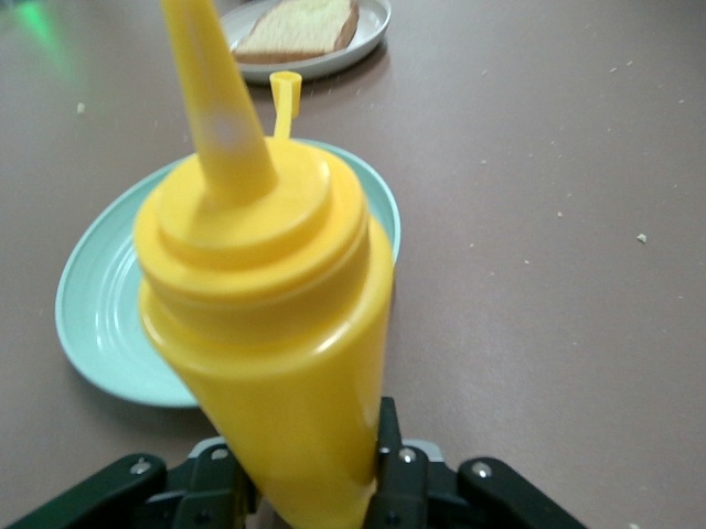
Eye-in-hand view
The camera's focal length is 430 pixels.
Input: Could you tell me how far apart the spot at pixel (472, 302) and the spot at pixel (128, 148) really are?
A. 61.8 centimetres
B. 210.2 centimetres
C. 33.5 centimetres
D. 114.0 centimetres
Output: C
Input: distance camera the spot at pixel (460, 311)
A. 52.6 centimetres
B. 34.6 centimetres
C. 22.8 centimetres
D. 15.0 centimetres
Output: C
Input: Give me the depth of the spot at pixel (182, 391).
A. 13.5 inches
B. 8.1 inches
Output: B
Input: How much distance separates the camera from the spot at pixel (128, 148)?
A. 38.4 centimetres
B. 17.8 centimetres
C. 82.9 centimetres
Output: A
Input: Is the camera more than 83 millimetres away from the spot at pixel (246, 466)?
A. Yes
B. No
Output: A
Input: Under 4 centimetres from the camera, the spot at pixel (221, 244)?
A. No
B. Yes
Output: A
